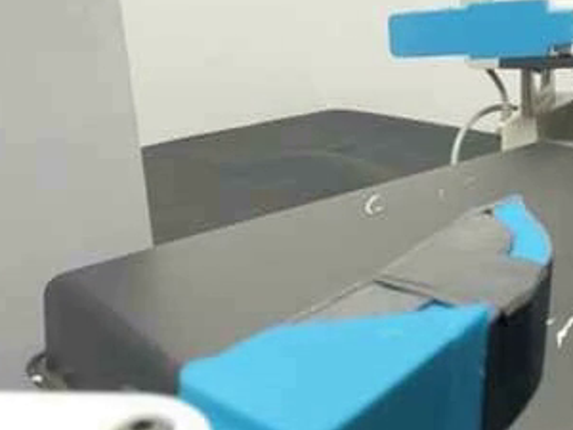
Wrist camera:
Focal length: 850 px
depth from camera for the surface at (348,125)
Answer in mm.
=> 1252 millimeters.
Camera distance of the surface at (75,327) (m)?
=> 0.395 meters.
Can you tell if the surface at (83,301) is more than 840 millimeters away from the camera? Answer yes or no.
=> No.
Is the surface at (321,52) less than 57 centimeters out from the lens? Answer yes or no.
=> No.
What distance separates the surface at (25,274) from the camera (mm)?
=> 440 millimeters.
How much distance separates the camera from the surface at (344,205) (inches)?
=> 19.1 inches.
